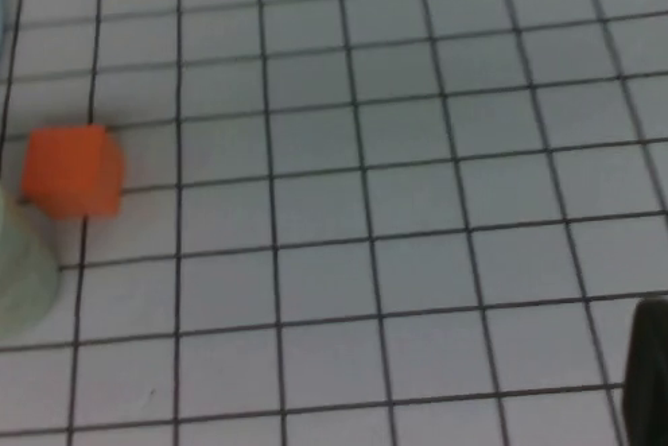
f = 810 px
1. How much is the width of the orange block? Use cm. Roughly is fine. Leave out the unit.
5
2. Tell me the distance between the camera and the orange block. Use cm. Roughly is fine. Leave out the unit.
40
